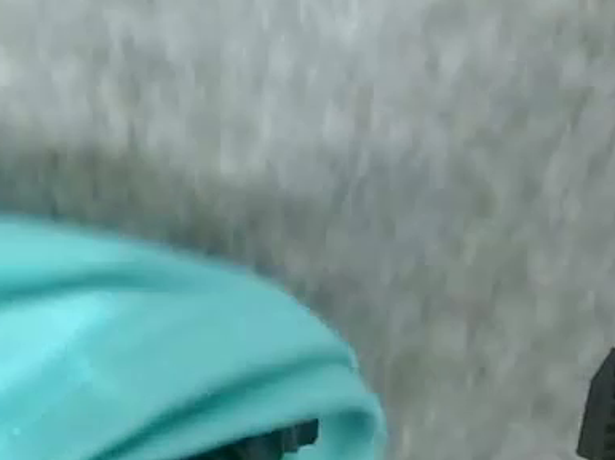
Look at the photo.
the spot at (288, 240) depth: 137 mm
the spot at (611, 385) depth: 111 mm
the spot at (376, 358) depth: 142 mm
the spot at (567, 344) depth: 145 mm
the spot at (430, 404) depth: 145 mm
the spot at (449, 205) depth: 138 mm
